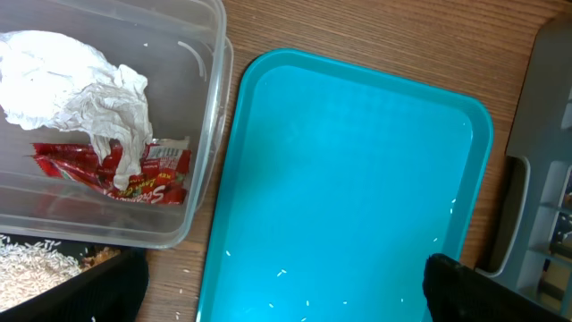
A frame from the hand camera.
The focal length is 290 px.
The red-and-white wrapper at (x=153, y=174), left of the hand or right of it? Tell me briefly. Looks like left.
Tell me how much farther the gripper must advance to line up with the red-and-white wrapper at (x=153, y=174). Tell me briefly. Approximately 15.6 centimetres.
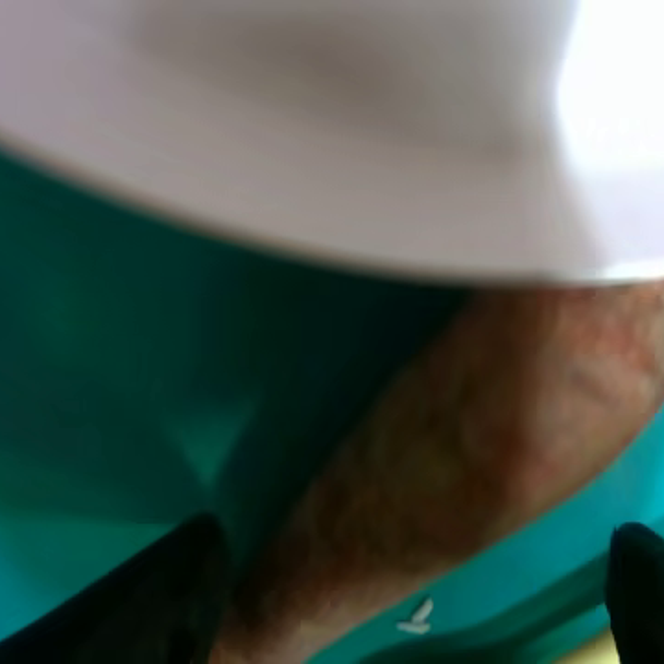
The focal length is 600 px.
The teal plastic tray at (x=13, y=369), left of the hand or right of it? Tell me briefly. Looks like left.
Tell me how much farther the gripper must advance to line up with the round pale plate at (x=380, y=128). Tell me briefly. Approximately 0.6 centimetres.
